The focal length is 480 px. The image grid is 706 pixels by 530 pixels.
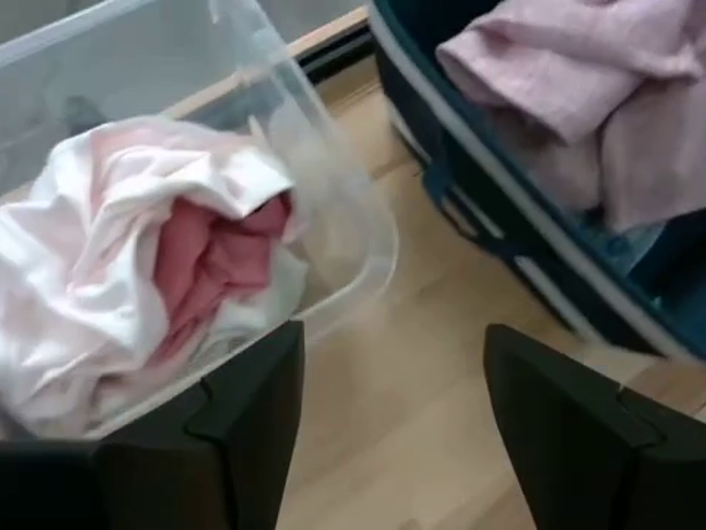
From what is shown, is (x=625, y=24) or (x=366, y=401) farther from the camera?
(x=366, y=401)

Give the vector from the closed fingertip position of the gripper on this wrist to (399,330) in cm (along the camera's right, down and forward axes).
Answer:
(2.3, 2.7, 23.2)

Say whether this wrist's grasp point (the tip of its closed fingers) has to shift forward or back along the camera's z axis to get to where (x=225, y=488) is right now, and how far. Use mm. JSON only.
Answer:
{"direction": "back", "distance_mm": 50}

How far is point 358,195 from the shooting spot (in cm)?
20.9

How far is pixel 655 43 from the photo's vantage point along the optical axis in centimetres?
23.5

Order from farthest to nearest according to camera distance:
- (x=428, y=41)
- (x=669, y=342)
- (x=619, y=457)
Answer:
(x=428, y=41) → (x=669, y=342) → (x=619, y=457)

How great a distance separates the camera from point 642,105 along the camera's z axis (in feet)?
0.850

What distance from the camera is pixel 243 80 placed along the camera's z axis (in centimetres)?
26.0

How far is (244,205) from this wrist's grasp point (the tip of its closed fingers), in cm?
15.3

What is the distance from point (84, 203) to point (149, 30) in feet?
0.323

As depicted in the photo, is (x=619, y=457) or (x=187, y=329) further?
(x=187, y=329)

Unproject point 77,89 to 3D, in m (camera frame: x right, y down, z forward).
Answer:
(-0.144, -0.092, 0.248)

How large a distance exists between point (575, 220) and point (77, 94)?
302 mm

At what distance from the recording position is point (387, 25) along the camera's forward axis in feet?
0.836

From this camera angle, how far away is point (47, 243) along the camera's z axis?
0.692 ft

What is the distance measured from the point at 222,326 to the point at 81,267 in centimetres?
7.6

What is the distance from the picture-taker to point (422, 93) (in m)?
0.271

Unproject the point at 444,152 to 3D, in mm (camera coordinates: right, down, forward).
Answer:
(56, -68, 290)

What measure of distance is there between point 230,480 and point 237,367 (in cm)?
2.3

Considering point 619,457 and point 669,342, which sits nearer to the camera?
point 619,457

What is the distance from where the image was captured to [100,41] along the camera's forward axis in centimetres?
23.4

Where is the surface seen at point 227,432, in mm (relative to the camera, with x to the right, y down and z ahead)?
(-16, 21, 60)

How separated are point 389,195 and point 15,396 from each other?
0.863 feet

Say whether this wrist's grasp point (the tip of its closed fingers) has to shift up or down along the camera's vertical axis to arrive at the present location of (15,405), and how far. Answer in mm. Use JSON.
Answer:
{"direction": "down", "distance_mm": 44}

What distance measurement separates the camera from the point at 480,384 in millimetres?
334

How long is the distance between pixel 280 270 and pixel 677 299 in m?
0.253

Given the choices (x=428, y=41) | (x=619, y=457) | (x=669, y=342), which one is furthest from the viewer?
(x=428, y=41)
